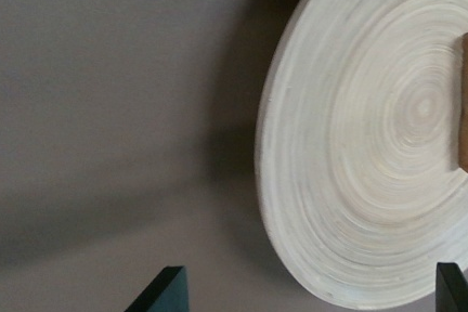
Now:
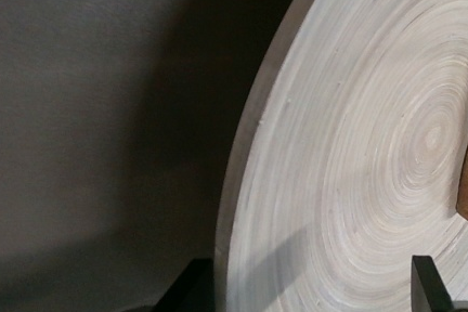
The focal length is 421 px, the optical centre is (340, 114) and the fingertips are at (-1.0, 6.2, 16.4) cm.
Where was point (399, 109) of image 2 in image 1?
[388, 88]
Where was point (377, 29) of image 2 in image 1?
[356, 35]
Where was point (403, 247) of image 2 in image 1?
[409, 191]
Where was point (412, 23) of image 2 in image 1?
[387, 26]
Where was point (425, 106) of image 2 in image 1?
[412, 84]
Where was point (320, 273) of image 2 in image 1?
[336, 200]
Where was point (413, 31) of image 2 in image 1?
[390, 32]
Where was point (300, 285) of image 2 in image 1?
[319, 205]
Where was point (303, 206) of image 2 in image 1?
[315, 153]
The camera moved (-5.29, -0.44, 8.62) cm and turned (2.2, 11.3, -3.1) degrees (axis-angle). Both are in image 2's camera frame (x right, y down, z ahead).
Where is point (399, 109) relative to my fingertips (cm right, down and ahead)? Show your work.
In image 1: (388, 88)
Lens distortion: small
Without the rotation = (388, 88) rotated by (-2.2, -11.3, 3.1) degrees = (306, 105)
Shift in x = 306 - 399 = -93 px
Pixels from centre = 306 - 340 = -34 px
Depth = (focal length × move right - pixels from centre × move ahead) / shift = (421 × (-5.29) - (-34) × 8.62) / (-93) = (-2227.09 - (-293.08)) / (-93) = -1934.01 / (-93) = 20.8 cm
Right of the camera = (x - centre x) × depth / focal length = (399 - 340) × 20.8 / 421 = 2.9 cm
Down from the camera = (y - centre y) × depth / focal length = (109 - 114) × 20.8 / 421 = -0.2 cm
Offset = (right, down, depth) - fingertips = (2.9, -0.2, 20.8) - (-1.0, 6.2, 16.4) = (3.9, -6.4, 4.4) cm
If I closed now, would that point be between the fingertips? no
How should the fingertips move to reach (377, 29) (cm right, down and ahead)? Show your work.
In image 1: (356, 35)
Lens distortion: small
Without the rotation = (356, 35) rotated by (-2.2, -11.3, 3.1) degrees = (276, 50)
Shift in x = 276 - 377 = -101 px
Pixels from centre = 276 - 340 = -64 px
Depth = (focal length × move right - pixels from centre × move ahead) / shift = (421 × (-5.29) - (-64) × 8.62) / (-101) = (-2227.09 - (-551.68)) / (-101) = -1675.41 / (-101) = 16.6 cm
Right of the camera = (x - centre x) × depth / focal length = (377 - 340) × 16.6 / 421 = 1.5 cm
Down from the camera = (y - centre y) × depth / focal length = (29 - 114) × 16.6 / 421 = -3.4 cm
Offset = (right, down, depth) - fingertips = (1.5, -3.4, 16.6) - (-1.0, 6.2, 16.4) = (2.5, -9.6, 0.2) cm
If I closed now, would that point be between the fingertips? no
